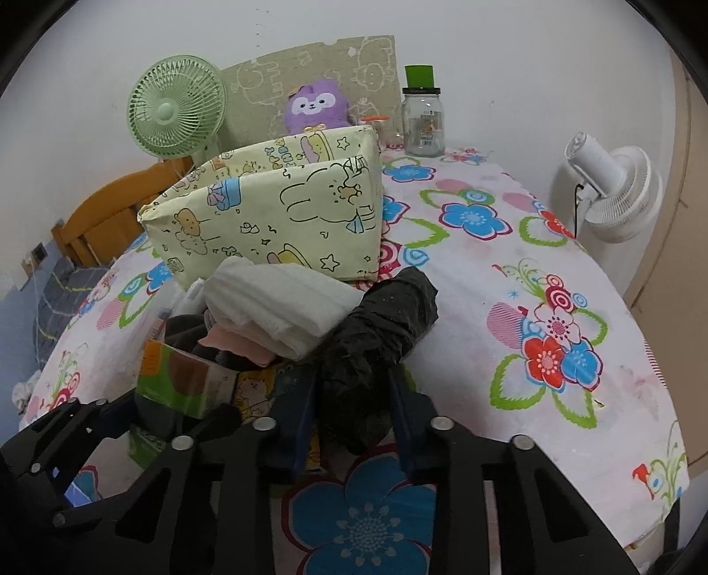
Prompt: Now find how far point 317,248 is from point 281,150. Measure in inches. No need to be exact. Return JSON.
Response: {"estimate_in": 7}

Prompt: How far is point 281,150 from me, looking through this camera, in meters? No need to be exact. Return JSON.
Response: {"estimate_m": 0.27}

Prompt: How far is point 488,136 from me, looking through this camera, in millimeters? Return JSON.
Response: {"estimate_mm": 518}

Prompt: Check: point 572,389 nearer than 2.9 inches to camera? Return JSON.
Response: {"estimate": false}

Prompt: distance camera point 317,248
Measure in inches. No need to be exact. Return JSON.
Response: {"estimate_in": 7}

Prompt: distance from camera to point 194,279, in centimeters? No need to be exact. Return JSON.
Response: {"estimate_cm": 22}

